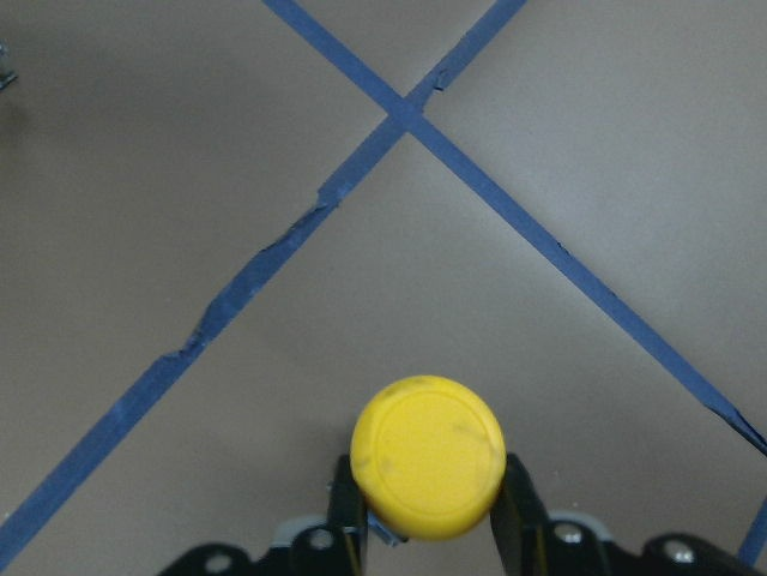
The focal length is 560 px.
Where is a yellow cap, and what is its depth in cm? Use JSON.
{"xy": [427, 441], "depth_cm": 15.1}
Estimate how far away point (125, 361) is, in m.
0.192
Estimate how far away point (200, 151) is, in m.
0.208
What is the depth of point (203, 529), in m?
0.190
